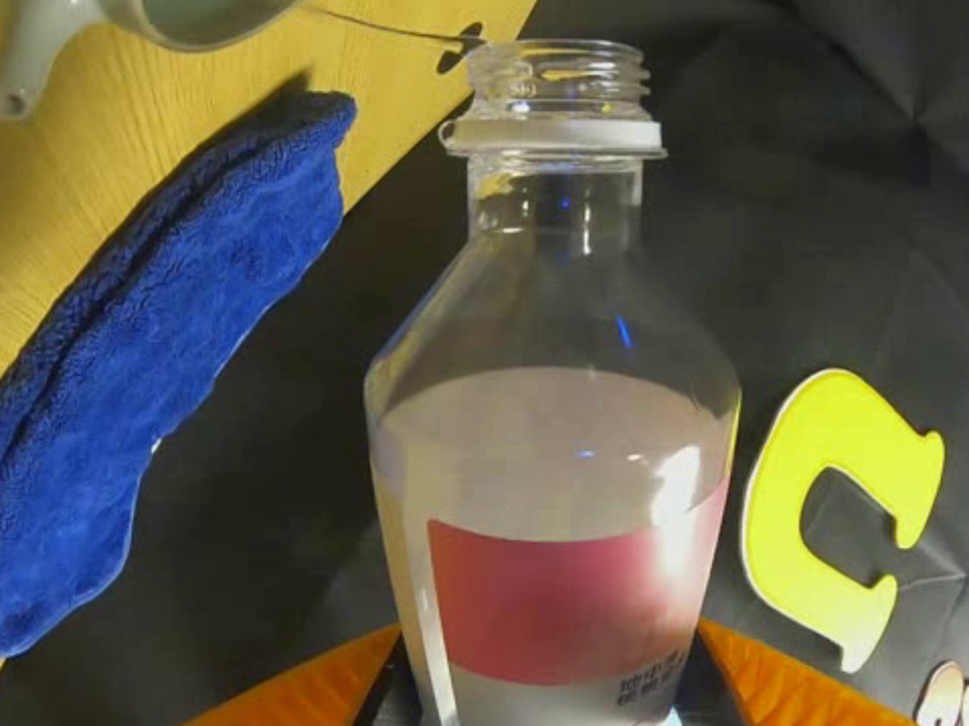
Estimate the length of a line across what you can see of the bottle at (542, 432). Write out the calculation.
Real span ≈ 5.2 cm
Endpoints: (373, 457), (737, 405)
Span in the image = √((737 - 373)² + (457 - 405)²) = 368 px
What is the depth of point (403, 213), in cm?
59.2
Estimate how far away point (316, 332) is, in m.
0.525
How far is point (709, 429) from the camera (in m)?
0.085
